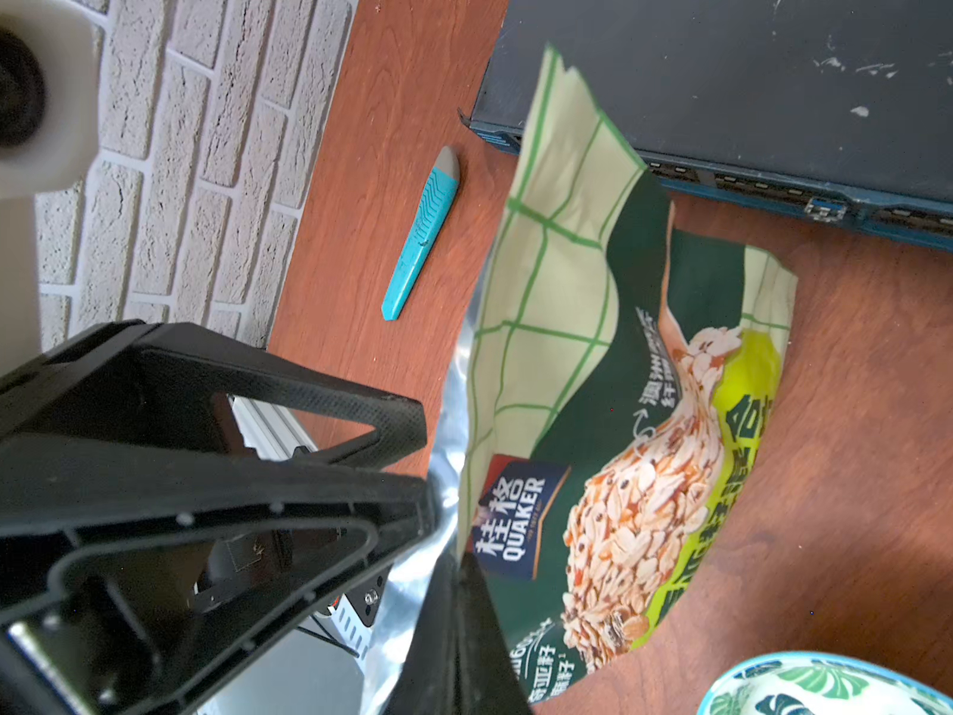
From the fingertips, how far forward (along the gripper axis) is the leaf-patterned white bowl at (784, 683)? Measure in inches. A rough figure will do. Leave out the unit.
2
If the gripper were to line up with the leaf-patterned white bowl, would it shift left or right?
right
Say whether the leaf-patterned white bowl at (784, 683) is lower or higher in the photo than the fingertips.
lower
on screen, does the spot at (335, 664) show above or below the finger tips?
below
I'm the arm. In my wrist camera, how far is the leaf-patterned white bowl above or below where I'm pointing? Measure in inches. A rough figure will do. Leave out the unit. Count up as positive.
-5
